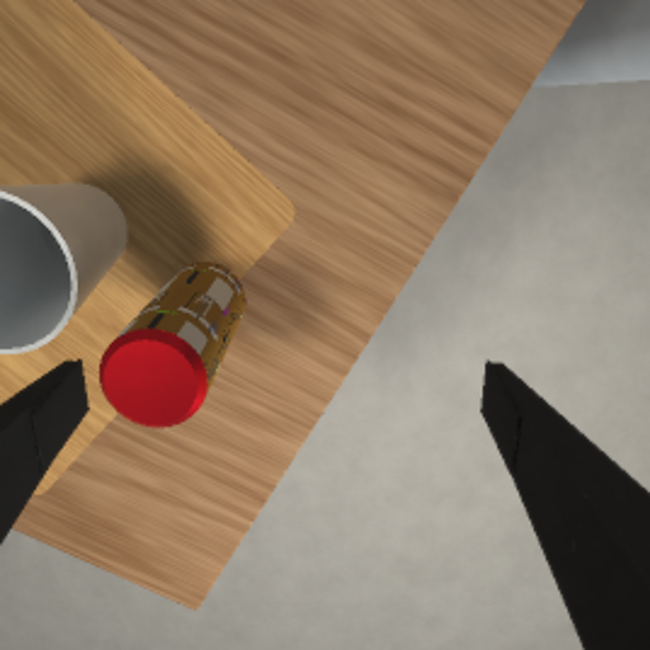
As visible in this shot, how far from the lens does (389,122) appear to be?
377mm

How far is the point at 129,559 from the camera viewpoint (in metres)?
0.500

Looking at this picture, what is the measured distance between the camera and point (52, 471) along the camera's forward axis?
1.550ft

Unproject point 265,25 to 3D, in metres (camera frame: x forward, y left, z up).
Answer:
(0.360, 0.035, 0.178)

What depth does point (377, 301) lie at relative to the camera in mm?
418

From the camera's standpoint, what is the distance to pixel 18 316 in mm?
343

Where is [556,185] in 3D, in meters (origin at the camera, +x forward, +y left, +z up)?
(1.040, -0.396, 0.240)

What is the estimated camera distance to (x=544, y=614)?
1366 mm

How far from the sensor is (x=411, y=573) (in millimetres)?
1336

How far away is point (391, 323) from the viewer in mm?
1136
